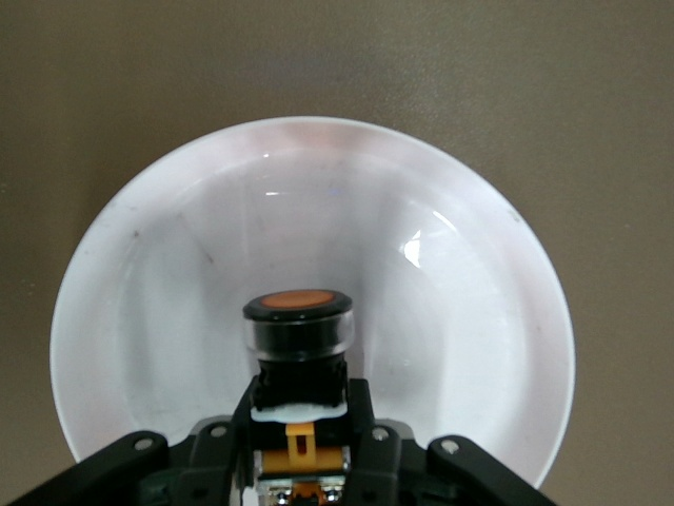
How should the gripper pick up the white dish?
Gently, by its rim.
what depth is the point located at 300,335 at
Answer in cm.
12.0
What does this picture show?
A black robot gripper is over a shiny white round dish on a plain brownish surface, with a black cylindrical object with an orange top at the gripper.
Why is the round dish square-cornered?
It isn't; the dish has a smooth, curved rim with no corners.
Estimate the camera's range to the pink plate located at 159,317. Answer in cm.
15.7
